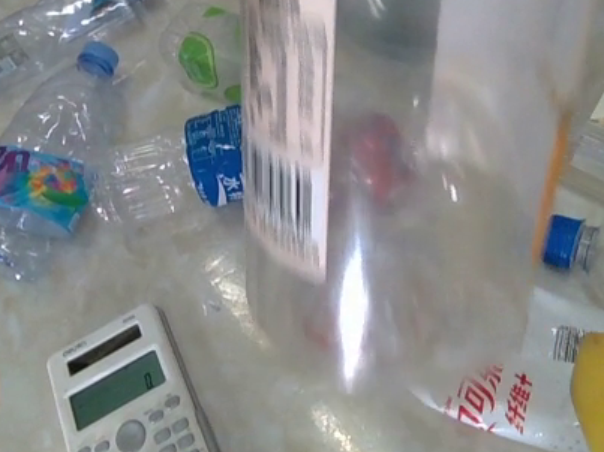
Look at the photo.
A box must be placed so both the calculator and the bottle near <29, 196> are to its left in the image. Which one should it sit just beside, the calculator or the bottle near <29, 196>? the calculator
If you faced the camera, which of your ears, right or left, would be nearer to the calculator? right
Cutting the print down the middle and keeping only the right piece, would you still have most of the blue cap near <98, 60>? no
